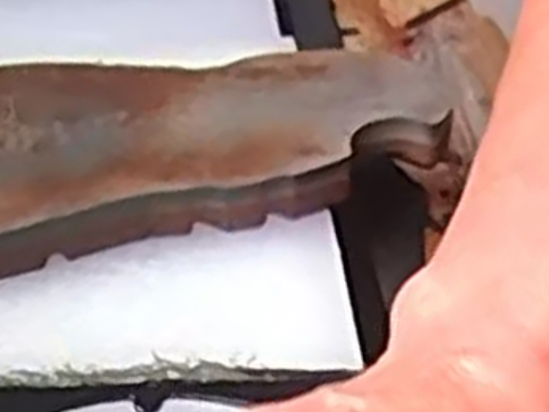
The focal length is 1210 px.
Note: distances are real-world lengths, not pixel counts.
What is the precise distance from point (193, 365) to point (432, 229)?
0.168 meters

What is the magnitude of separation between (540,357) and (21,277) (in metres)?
0.205

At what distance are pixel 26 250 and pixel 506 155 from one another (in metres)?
0.173

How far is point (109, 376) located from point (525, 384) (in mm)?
156

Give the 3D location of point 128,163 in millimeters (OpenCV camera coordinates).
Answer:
(-54, -16, 449)

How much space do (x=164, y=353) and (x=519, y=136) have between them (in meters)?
0.135

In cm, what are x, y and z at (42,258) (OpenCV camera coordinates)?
(-8.4, 1.9, 43.2)

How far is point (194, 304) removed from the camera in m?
0.421

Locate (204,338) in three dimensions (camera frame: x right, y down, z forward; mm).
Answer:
(-24, 45, 407)

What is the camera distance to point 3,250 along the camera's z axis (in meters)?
0.424

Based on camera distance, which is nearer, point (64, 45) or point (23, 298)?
point (23, 298)

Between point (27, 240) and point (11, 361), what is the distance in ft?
0.162

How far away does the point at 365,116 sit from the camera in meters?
0.474

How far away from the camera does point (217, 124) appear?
0.471m

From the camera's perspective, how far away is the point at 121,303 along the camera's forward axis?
0.421 metres

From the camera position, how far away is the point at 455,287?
1.058 ft

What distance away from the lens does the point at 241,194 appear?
444 mm

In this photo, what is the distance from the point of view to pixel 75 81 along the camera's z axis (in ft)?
1.638

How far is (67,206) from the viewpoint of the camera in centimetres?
43.0

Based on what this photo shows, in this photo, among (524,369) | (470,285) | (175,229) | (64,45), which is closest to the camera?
(524,369)

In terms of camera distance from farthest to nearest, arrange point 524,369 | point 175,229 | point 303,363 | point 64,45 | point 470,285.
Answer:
point 64,45 > point 175,229 > point 303,363 > point 470,285 > point 524,369

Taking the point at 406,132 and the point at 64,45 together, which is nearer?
the point at 406,132

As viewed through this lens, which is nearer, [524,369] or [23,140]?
[524,369]
